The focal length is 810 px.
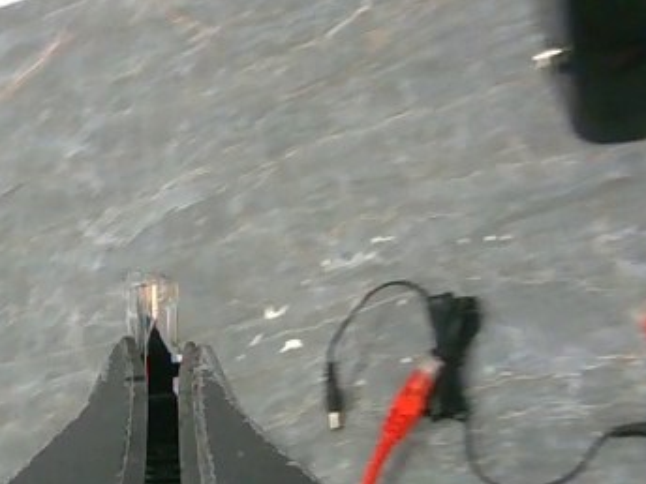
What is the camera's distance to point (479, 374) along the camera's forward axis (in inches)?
16.03

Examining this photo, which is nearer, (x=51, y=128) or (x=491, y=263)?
(x=491, y=263)

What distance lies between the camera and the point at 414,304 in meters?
0.437

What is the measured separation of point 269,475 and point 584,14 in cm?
34.2

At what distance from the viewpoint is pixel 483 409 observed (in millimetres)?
398

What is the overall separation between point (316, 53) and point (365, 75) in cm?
4.5

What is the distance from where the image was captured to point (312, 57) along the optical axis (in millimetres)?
553

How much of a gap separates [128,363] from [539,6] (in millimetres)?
435

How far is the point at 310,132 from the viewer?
1.709 ft

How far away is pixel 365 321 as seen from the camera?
442 millimetres

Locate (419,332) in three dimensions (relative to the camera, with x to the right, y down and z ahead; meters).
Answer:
(0.047, 0.047, 0.428)

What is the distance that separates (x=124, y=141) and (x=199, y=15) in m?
0.117

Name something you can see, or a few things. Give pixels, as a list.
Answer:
- clear plug [151, 308]

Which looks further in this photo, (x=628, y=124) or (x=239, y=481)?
(x=628, y=124)

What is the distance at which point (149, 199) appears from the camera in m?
0.545

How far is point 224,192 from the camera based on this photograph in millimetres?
523

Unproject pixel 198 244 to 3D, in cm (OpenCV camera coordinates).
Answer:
(-8.0, 0.2, 51.0)

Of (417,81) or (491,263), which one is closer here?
(491,263)
